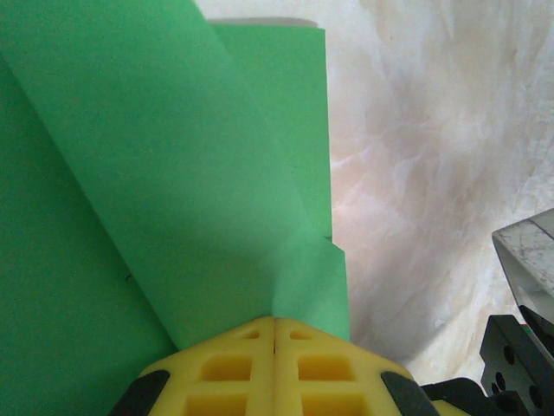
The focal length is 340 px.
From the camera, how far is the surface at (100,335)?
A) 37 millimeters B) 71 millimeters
B
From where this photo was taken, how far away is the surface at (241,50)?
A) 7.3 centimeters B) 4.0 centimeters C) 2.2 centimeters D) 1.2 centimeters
A
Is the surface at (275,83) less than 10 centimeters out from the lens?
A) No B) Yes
B
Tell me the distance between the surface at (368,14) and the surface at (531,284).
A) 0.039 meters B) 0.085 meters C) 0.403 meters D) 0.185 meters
B
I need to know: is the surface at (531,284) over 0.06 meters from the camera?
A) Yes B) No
A
